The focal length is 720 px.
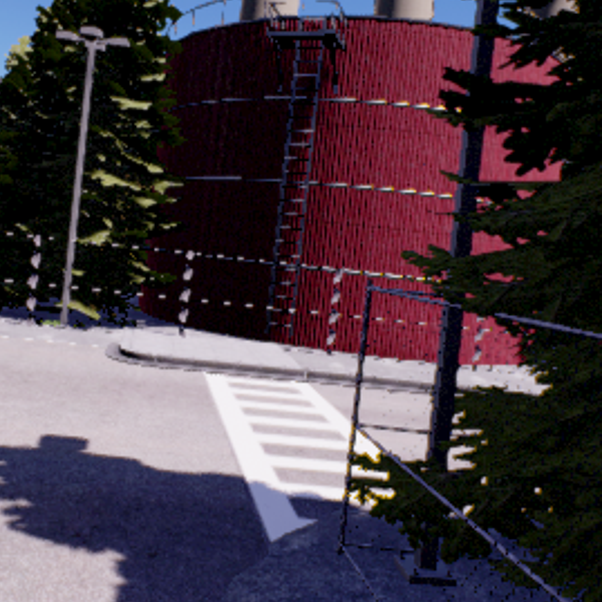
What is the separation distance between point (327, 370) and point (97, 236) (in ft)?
31.3

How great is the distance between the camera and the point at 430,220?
88.7 feet

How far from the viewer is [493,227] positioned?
5.81 m

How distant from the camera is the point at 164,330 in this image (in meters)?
26.8

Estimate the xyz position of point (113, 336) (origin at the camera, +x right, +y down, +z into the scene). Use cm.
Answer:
(-636, 117, 2344)

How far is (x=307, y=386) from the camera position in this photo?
1982cm

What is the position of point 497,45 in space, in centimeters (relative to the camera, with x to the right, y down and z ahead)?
(708, -951, 2740)

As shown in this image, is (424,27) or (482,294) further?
(424,27)

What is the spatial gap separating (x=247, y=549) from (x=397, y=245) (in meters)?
19.3

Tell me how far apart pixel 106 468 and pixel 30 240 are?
17.8 m

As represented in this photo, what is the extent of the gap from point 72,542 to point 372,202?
66.6ft

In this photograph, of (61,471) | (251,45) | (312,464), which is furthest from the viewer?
(251,45)

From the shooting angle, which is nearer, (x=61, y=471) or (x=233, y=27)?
(x=61, y=471)

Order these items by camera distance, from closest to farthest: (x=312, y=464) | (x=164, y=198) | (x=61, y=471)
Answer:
(x=61, y=471) → (x=312, y=464) → (x=164, y=198)

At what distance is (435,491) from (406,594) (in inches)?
80.3

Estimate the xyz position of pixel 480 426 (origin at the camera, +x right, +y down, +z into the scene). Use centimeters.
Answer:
(202, 144, 899)

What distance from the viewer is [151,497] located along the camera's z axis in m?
9.71

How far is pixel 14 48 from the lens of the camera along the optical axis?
2679 centimetres

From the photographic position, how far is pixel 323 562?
328 inches

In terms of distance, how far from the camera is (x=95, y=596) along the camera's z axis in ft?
22.6

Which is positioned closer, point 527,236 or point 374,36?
point 527,236

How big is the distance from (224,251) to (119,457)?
56.4ft

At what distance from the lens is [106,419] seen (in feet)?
43.7
